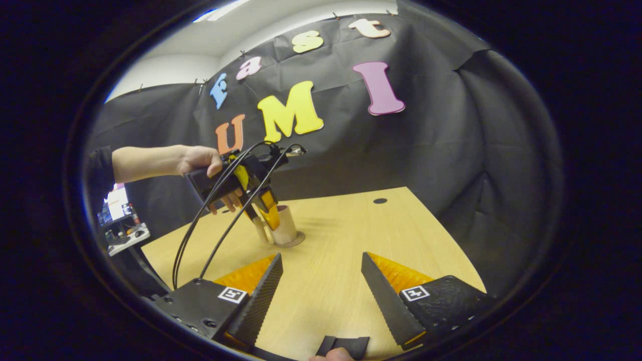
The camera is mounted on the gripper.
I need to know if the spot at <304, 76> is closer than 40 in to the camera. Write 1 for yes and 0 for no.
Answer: 1
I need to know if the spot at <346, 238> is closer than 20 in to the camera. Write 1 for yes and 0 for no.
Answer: 1
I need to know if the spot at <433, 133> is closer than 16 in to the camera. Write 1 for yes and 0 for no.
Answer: 0
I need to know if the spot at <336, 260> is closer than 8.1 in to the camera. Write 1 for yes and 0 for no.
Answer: 0
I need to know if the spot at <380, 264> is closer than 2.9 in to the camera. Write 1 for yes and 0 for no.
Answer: 0
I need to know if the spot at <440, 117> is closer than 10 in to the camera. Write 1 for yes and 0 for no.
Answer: 0
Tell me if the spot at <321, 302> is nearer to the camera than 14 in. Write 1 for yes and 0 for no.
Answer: 1
